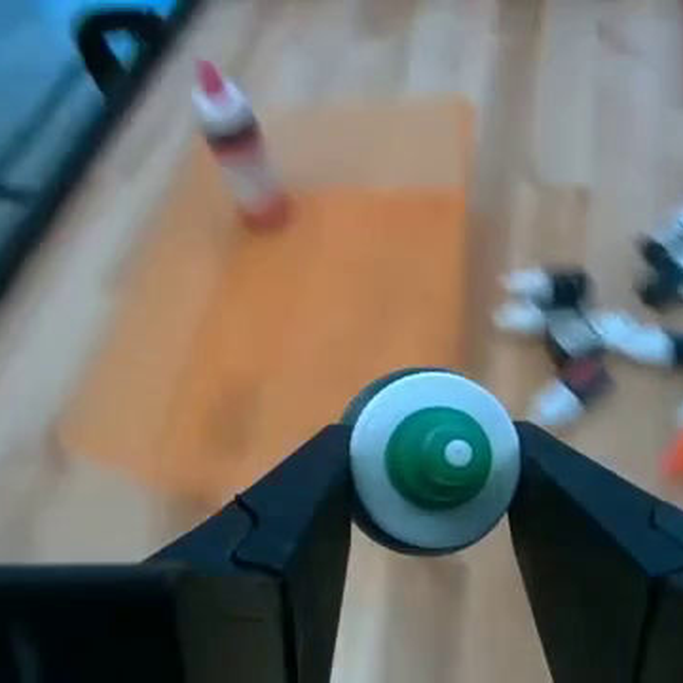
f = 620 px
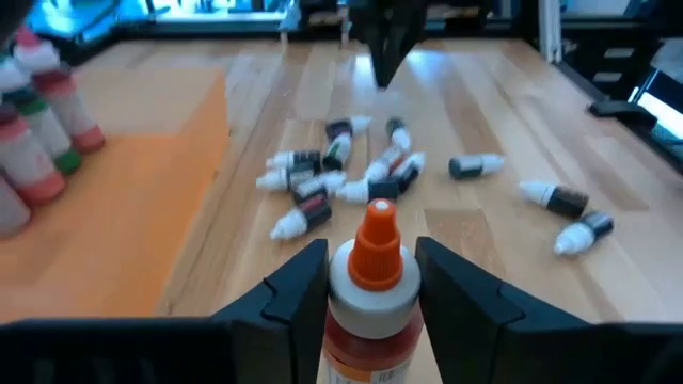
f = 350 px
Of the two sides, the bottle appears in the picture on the right.
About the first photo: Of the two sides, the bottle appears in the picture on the left.
